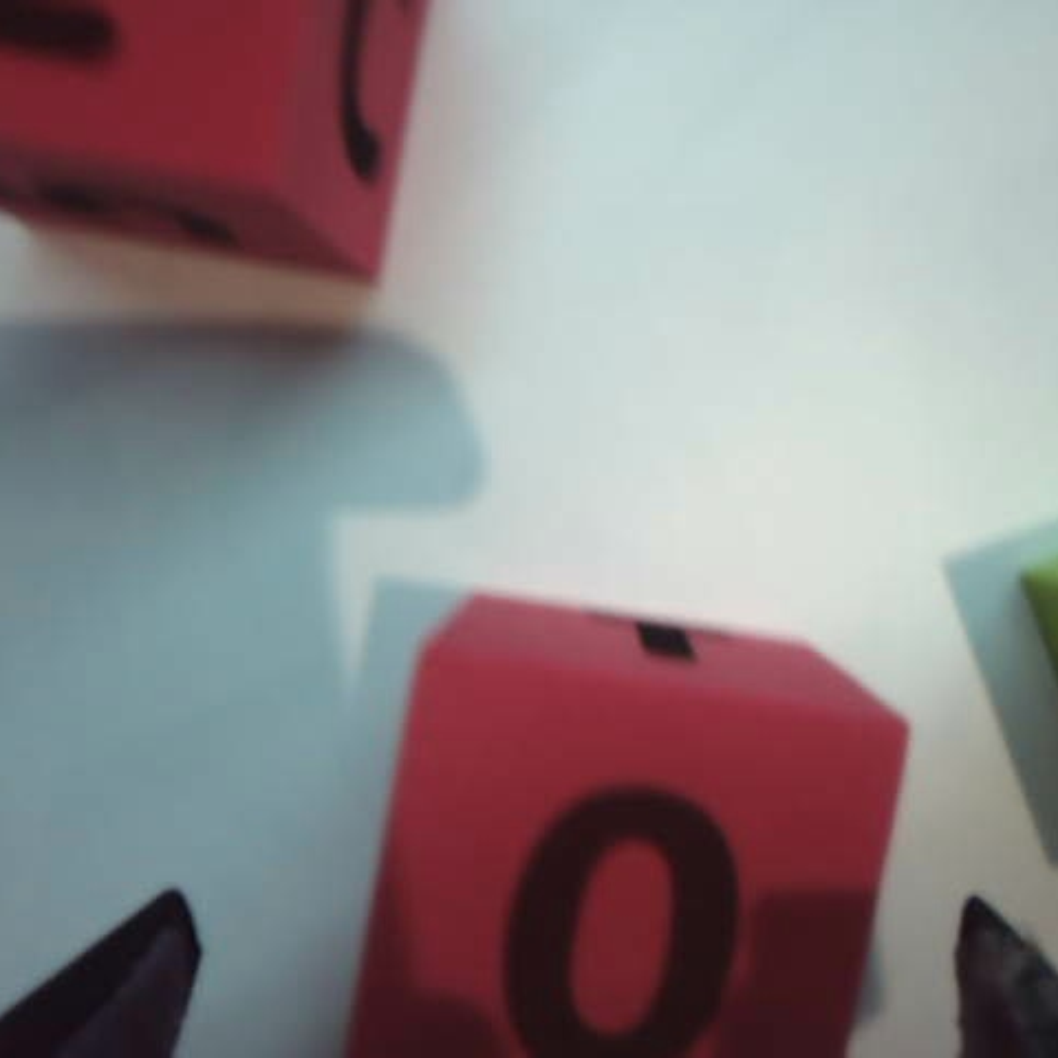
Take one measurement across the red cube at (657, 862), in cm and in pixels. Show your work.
Real size: about 4.9 cm
Edge pixels: (388, 821), (874, 896)
Apparent size = sqrt((874 - 388)^2 + (896 - 821)^2) = 492 px
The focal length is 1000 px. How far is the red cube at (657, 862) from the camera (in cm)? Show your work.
Depth = focal length * real size / apparent size = 1000 * 4.9 / 492 = 10.0 cm
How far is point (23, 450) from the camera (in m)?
0.142
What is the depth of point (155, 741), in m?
0.145
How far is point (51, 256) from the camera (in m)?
0.141
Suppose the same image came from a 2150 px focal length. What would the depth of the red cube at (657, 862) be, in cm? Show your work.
Depth = focal length * real size / apparent size = 2150 * 4.9 / 492 = 21.4 cm
